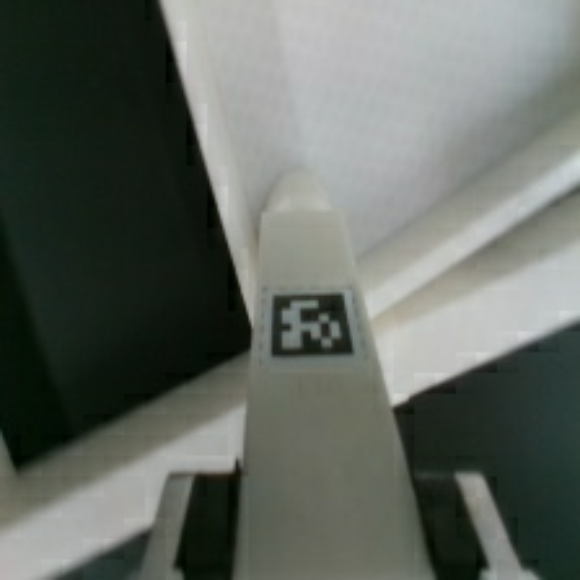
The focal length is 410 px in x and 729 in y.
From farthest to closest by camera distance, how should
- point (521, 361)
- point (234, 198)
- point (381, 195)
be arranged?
point (521, 361), point (381, 195), point (234, 198)

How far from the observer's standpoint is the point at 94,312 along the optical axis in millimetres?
202

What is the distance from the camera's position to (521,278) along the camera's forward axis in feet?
0.563

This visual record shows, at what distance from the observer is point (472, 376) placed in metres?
0.215

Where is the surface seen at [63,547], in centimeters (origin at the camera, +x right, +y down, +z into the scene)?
(-10.8, 6.9, 19.3)

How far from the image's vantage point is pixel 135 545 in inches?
9.21

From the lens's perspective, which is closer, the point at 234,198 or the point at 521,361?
the point at 234,198

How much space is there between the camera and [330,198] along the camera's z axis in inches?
7.45

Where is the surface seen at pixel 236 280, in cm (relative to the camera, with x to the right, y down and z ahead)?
(-2.8, -0.1, 20.1)

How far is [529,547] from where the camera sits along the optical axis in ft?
0.781

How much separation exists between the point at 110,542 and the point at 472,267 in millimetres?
181

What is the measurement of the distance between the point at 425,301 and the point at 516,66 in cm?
7.1

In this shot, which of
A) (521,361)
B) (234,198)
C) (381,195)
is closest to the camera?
(234,198)

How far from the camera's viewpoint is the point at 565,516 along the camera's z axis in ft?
0.771

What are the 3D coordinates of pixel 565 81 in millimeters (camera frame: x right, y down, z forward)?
(121, -51, 183)

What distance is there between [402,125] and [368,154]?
0.016m

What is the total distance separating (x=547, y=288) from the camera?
0.566 feet

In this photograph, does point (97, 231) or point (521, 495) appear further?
point (521, 495)

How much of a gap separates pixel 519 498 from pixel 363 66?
6.44 inches

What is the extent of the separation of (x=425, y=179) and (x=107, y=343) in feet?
0.530

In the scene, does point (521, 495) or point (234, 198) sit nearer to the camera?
point (234, 198)

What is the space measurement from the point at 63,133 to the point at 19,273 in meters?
0.047

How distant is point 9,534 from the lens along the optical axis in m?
0.191
